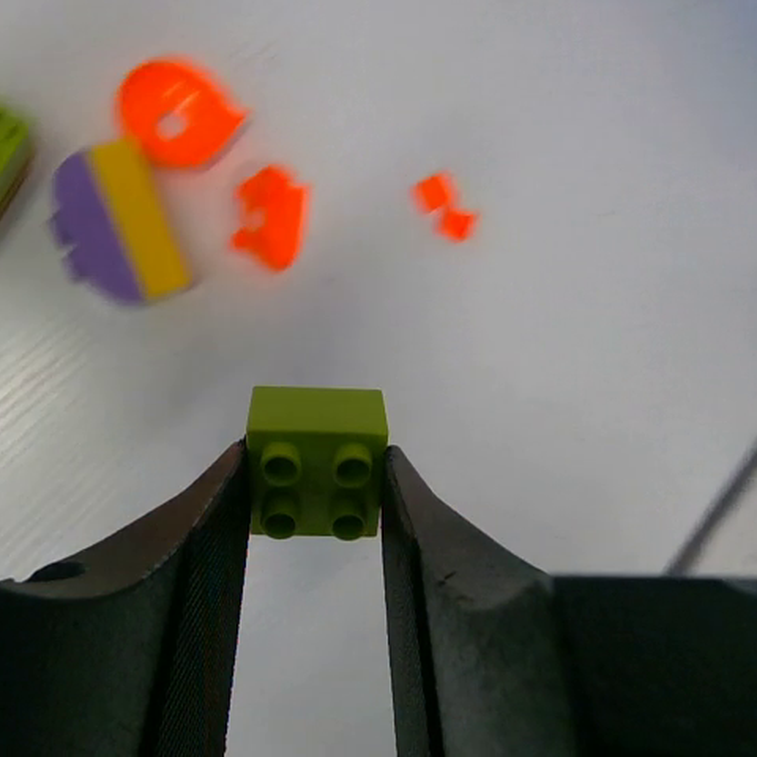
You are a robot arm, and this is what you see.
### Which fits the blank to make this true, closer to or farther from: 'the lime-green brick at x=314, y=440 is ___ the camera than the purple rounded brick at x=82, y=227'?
Closer to

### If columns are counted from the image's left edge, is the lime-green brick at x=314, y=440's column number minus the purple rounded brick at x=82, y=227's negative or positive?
Positive

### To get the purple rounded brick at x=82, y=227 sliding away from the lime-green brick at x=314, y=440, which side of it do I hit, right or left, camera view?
Right

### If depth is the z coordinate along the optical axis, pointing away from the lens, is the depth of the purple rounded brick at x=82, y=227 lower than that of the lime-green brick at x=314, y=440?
No

